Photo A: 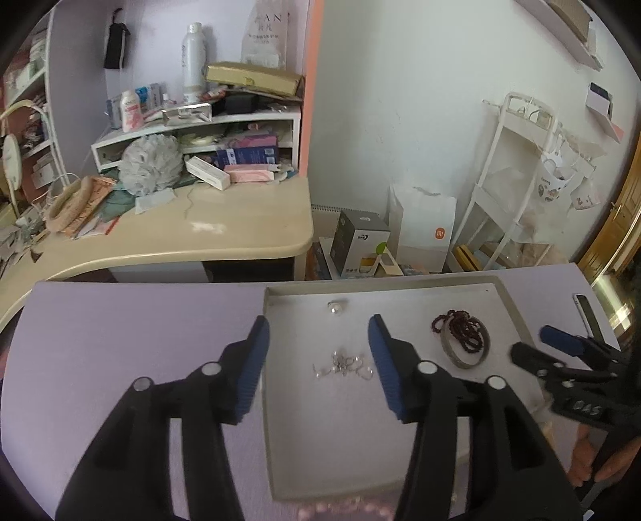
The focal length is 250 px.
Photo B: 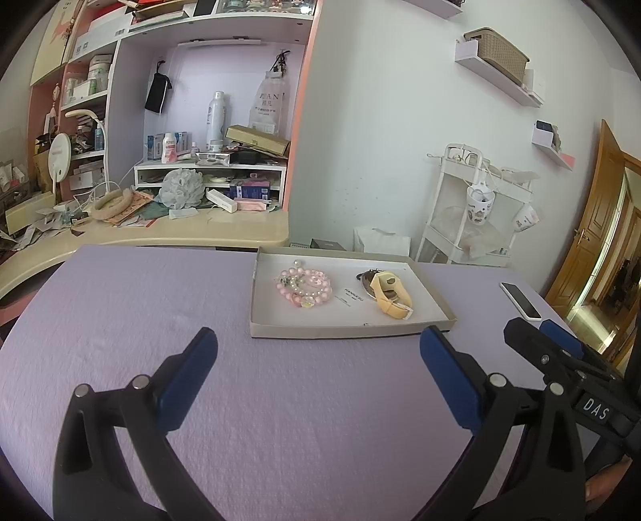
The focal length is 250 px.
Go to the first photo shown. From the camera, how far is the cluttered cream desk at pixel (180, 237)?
approx. 31.4 centimeters
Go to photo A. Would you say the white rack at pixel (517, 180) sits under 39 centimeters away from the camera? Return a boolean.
false
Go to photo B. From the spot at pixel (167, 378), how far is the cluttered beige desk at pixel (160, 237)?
approx. 50.9 centimeters
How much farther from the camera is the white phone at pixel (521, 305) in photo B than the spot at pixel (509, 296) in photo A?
17.3 centimeters
